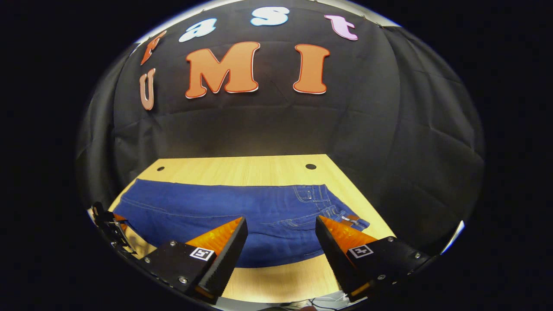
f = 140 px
[request] The spot at pixel x=333, y=181 is how far from the spot at pixel x=365, y=141? Answer in cm.
[reply] About 36.5cm
[request] Depth check: which is nearer the camera, the spot at pixel x=268, y=261 or the spot at pixel x=283, y=122?
[reply] The spot at pixel x=268, y=261
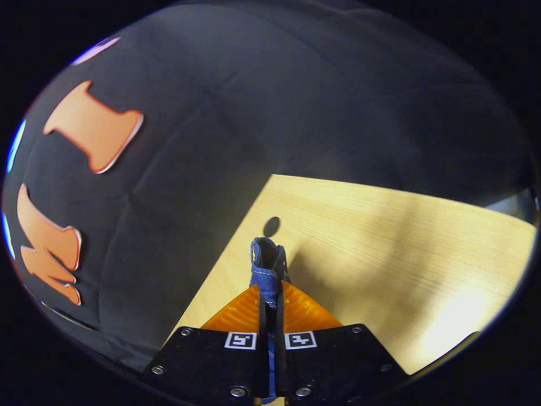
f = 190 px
[request] The spot at pixel x=389, y=277 is how far from the spot at pixel x=324, y=241? Answer in cm.
[reply] About 12.8cm
[request] Depth check: which is nearer the camera, the spot at pixel x=115, y=216 or the spot at pixel x=221, y=95?
[reply] The spot at pixel x=115, y=216
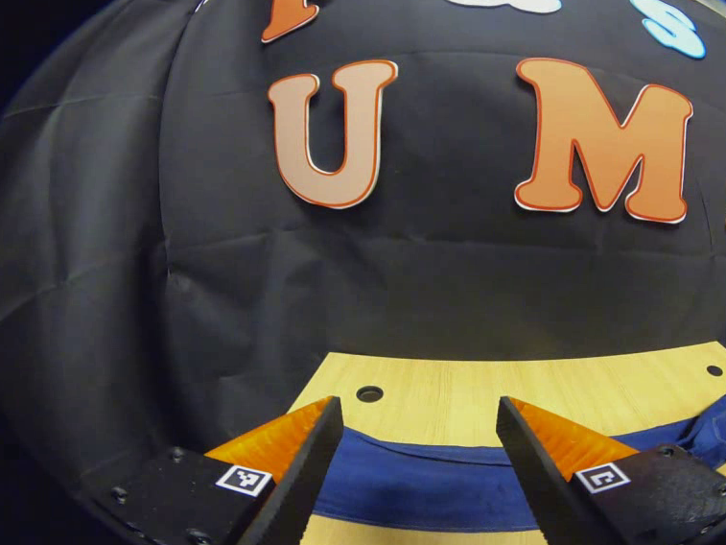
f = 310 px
[request] The spot at pixel x=337, y=302 is how far from the spot at pixel x=401, y=305? Answer in cm.
[reply] About 14.8cm
